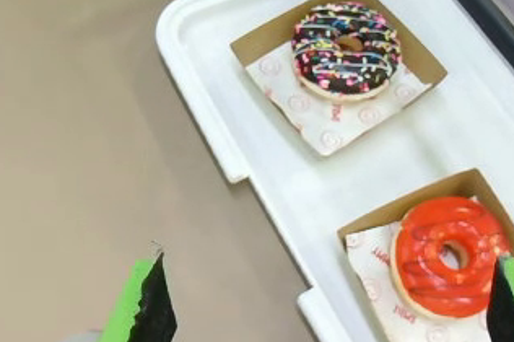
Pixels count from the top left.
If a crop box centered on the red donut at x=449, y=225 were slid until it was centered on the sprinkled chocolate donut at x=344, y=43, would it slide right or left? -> left
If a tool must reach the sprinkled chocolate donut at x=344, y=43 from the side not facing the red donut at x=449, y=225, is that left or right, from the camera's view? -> left
